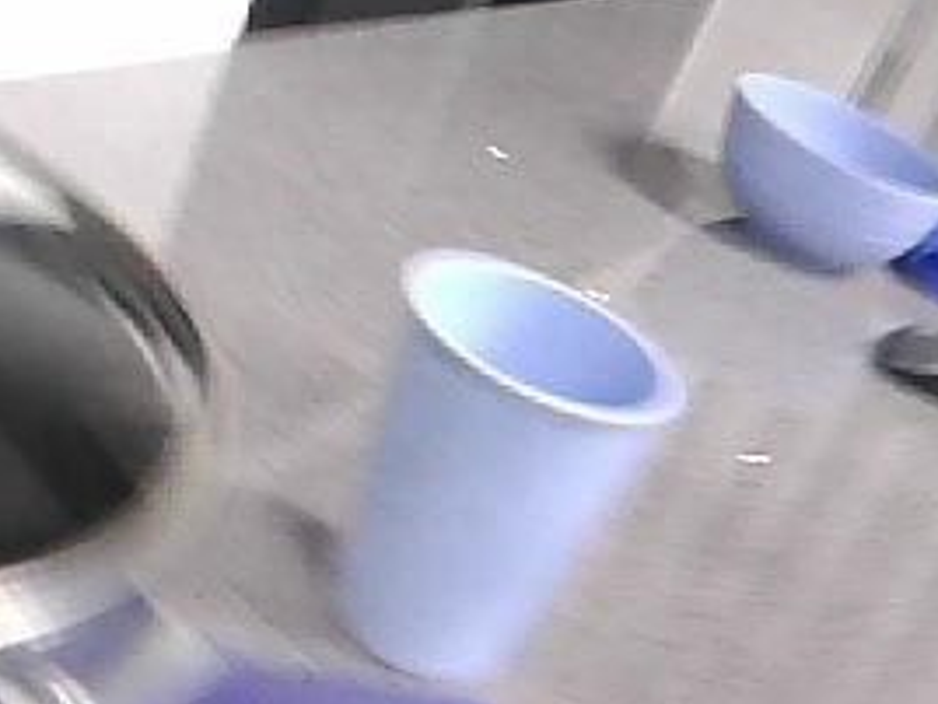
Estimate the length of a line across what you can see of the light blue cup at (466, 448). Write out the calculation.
Physical size ≈ 12.2 cm
Edge pixels: (347, 622), (576, 290)
Size in pixels = sqrt((576 - 347)^2 + (622 - 290)^2) = 403 px
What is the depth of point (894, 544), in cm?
73.0
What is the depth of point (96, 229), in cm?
31.3
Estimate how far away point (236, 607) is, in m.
0.498
